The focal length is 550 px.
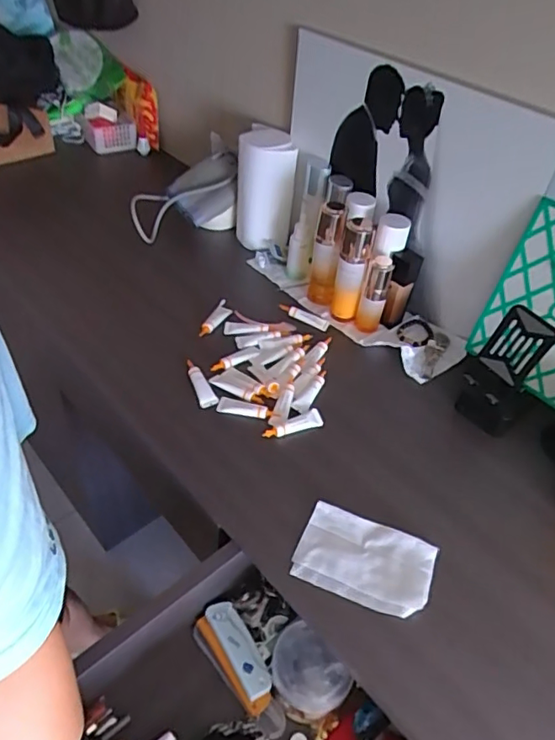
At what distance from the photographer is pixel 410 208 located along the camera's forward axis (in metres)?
0.79

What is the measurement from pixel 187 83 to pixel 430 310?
0.71m

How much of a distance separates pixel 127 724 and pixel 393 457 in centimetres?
41.0

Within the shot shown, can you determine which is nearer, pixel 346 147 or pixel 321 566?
pixel 321 566

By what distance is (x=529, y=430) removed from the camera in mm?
732

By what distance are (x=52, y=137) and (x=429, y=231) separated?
90.3 centimetres

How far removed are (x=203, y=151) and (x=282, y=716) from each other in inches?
40.24

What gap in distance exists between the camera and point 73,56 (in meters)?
1.32

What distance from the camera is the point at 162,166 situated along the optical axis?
4.156 ft

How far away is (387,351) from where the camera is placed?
0.81 meters

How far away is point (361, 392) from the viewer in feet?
2.51

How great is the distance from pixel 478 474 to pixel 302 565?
0.26 metres

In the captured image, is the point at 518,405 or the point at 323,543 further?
the point at 518,405

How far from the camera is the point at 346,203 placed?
0.83 metres

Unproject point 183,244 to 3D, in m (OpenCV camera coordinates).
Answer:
(-0.175, -0.235, 1.019)

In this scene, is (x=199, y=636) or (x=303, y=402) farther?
(x=303, y=402)

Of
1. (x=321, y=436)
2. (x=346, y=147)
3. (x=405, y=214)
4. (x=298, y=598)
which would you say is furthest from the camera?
(x=346, y=147)

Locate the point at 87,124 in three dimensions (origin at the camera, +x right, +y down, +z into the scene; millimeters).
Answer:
(-440, -570, 1267)

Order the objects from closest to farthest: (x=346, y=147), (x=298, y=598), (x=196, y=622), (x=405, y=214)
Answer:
(x=298, y=598) < (x=196, y=622) < (x=405, y=214) < (x=346, y=147)

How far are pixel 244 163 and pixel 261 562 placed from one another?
65.2 centimetres

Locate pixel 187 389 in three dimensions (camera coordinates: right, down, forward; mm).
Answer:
(-123, 27, 742)

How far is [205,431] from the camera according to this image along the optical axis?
68.6cm

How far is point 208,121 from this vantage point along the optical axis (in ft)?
3.63
